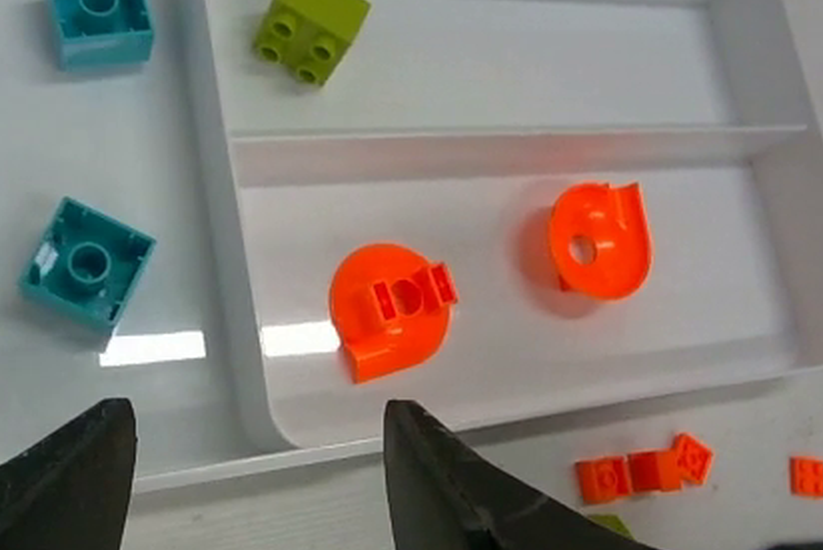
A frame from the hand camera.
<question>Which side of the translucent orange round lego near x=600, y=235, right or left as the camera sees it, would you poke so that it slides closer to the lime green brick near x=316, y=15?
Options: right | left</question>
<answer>right</answer>
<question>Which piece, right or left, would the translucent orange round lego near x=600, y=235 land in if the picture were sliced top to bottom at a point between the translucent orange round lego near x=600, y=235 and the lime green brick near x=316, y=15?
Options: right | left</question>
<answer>right</answer>
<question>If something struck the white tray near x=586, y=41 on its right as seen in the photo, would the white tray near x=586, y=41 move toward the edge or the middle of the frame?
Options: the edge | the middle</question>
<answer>the middle</answer>
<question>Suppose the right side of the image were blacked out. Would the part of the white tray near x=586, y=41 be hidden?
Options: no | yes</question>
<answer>yes</answer>
